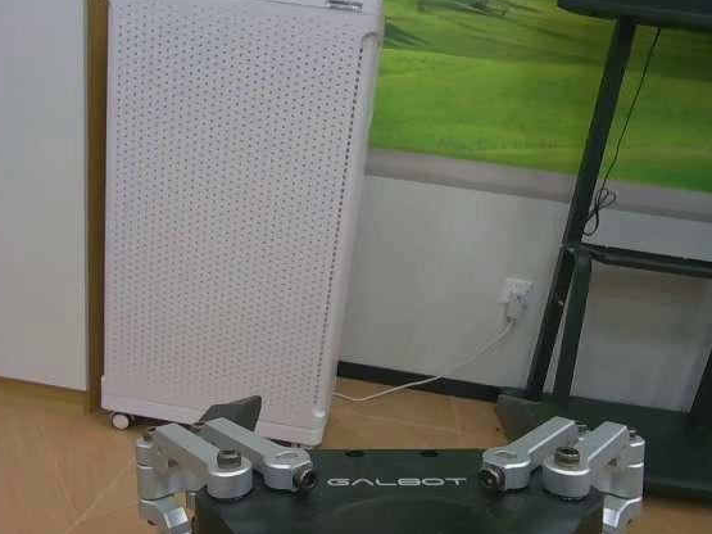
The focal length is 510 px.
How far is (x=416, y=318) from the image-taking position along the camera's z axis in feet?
5.460

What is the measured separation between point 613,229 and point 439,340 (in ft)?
2.096

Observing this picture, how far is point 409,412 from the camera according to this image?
1.548 m

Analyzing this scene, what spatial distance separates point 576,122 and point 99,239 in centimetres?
133.6

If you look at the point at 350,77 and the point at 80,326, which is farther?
the point at 80,326

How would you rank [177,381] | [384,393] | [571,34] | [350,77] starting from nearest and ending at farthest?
[350,77] < [177,381] < [571,34] < [384,393]

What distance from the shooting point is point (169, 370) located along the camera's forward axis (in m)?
1.201

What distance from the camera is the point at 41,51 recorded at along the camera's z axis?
109.3 cm

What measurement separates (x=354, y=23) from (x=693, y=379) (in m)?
1.513

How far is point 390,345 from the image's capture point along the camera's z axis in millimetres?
1694

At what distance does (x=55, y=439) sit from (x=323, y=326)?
2.299 feet

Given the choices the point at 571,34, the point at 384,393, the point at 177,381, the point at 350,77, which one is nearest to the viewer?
the point at 350,77

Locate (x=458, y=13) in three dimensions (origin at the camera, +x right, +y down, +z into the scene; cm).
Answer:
(29.1, -71.9, 145.9)

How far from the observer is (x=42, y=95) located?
1113mm

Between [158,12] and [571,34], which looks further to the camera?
[571,34]

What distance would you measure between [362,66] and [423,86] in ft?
1.746

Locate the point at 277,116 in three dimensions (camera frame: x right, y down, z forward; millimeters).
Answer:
(-162, -310, 1055)

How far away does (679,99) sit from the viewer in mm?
1448

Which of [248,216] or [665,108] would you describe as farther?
[665,108]

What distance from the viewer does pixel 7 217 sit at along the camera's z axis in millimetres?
1182

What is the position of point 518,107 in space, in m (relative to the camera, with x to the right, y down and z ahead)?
(0.477, -0.466, 1.496)

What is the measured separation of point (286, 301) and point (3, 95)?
77.2 cm

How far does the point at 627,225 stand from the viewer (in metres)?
1.537
